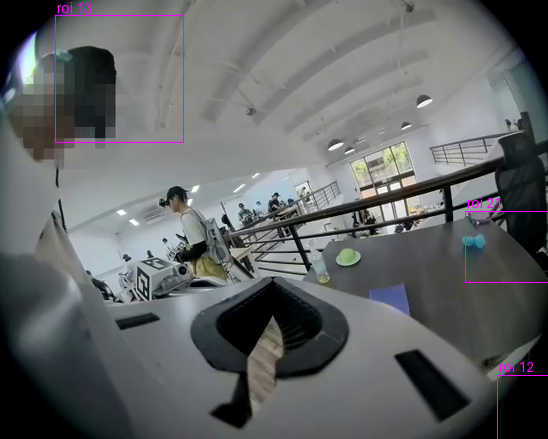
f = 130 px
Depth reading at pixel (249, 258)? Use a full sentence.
Looking through the camera, pixel (249, 258) is about 6.0 feet away.
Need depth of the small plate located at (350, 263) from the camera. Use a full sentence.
From the viewpoint of this photo, the small plate located at (350, 263) is 2.0 feet away.
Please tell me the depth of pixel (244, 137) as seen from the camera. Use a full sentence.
From the lens, pixel (244, 137) is about 8.8 feet away.
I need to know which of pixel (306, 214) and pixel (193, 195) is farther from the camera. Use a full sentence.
In this photo, of pixel (306, 214) and pixel (193, 195), the more distant one is pixel (193, 195).
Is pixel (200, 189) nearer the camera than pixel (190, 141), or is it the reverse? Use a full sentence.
Between pixel (200, 189) and pixel (190, 141), the one more in the foreground is pixel (190, 141).
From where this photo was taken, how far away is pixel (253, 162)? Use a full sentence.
Pixel (253, 162) appears at a camera distance of 9.4 feet.
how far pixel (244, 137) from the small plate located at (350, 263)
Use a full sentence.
distance from pixel (244, 137) to the small plate located at (350, 263) is roughly 10.3 feet
